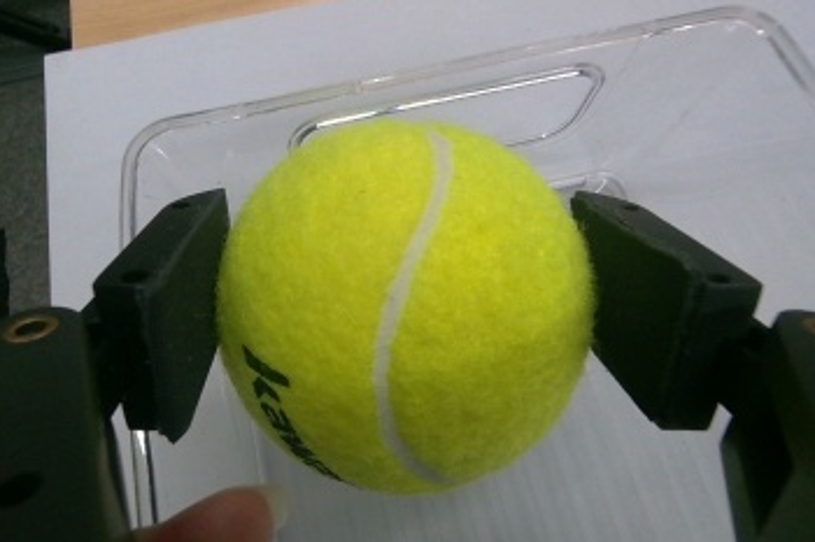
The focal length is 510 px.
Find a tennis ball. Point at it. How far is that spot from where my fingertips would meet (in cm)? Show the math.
Where the fingertips would meet: at (387, 248), depth ≈ 10.8 cm
Tennis ball: at (404, 277), depth ≈ 7.3 cm
Ahead = object depth - fingertip depth = 7.3 - 10.8 = -3.5 cm
Right of the fingertips ≈ 0.1 cm
Down from the fingertips ≈ 0.6 cm
Distance = √(ahead² + right² + down²) = √((-3.5)² + 0.1² + 0.6²) = 3.6 cm
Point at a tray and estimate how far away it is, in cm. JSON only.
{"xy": [734, 166], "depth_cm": 19.3}
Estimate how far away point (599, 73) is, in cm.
13.9
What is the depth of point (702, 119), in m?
0.200
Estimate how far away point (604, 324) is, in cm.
9.5
